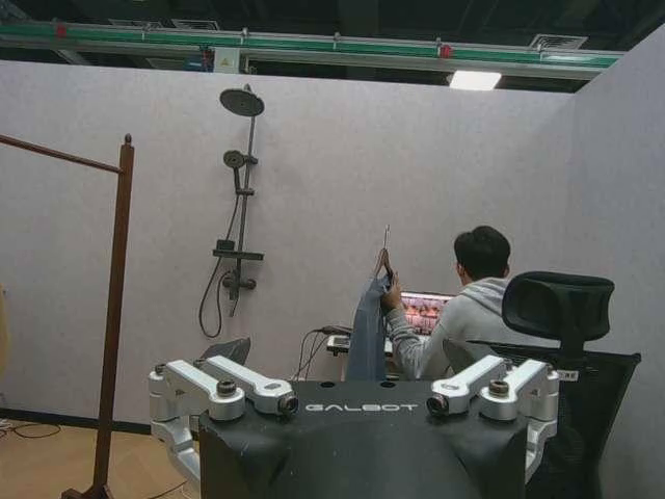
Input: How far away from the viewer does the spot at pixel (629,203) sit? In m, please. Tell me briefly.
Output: Looking through the camera, the spot at pixel (629,203) is about 1.679 metres away.
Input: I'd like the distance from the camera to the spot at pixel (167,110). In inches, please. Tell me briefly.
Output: The z-distance from the camera to the spot at pixel (167,110) is 92.0 inches.
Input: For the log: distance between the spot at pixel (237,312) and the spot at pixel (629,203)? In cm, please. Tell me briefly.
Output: The distance from the spot at pixel (237,312) to the spot at pixel (629,203) is 194.9 centimetres.
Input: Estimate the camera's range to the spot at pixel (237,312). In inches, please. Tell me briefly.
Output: The estimated depth of the spot at pixel (237,312) from the camera is 90.3 inches.
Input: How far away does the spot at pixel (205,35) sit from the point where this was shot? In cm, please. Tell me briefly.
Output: The range from the camera to the spot at pixel (205,35) is 392.4 centimetres.
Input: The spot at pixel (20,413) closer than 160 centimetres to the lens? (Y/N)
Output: N
